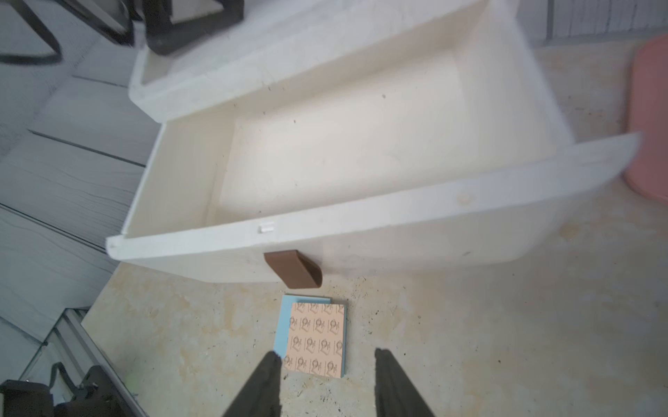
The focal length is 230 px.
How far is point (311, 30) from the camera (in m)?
0.137
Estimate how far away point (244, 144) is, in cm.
22.9
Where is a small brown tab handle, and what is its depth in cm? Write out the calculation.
Pixel: (300, 272)
Edge pixels: (273, 270), (320, 267)
Size in the image = sqrt((320 - 273)**2 + (270 - 267)**2) = 47 px
Actual size ~ 2.8 cm
Depth = focal length * actual size / size in the image = 230 * 2.8 / 47 = 13.7 cm
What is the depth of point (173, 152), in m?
0.194
